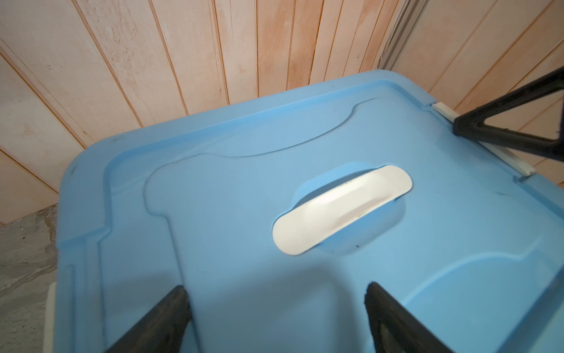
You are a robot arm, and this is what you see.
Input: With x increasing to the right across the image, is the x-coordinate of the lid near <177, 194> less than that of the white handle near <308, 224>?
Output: yes
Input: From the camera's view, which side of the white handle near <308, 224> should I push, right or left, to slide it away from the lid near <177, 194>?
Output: left
